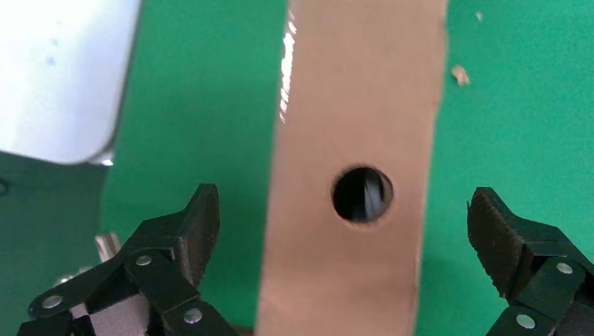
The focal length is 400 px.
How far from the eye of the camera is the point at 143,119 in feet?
1.154

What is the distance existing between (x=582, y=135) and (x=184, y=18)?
1.160ft

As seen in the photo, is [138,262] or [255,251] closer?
[138,262]

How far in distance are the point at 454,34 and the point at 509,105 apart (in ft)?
0.255

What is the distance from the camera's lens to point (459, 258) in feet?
1.078

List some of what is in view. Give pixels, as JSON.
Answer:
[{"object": "cardboard box", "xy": [361, 134]}]

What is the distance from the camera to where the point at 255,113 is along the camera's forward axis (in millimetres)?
338

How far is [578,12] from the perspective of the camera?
1.053 feet

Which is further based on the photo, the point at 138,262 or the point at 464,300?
the point at 464,300

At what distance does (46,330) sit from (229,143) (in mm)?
265

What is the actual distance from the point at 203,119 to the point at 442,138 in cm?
20.6

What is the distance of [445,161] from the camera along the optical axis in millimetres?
333

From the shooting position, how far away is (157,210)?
348 mm

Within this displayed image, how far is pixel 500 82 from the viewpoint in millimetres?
329

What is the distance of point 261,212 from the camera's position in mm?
336

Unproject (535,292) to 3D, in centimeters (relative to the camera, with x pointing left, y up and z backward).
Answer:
(-5.6, -2.9, -8.8)

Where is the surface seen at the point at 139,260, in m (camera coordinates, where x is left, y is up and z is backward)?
(0.040, -0.024, -0.103)
